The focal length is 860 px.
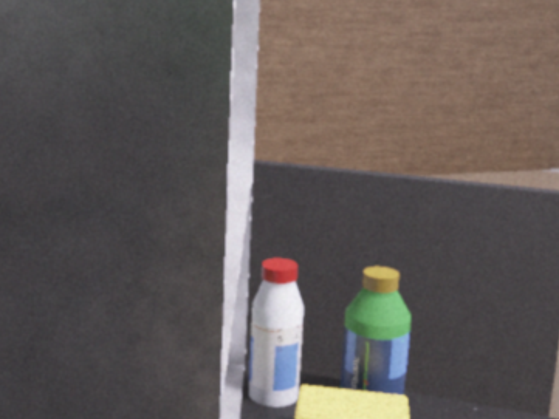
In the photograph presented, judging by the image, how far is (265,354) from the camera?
76.8cm

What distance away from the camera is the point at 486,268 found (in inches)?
41.82

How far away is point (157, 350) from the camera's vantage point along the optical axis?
361 millimetres

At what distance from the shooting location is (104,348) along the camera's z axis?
361 mm

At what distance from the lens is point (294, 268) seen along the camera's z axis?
76.1 centimetres

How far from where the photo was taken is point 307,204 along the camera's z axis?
1.10 m
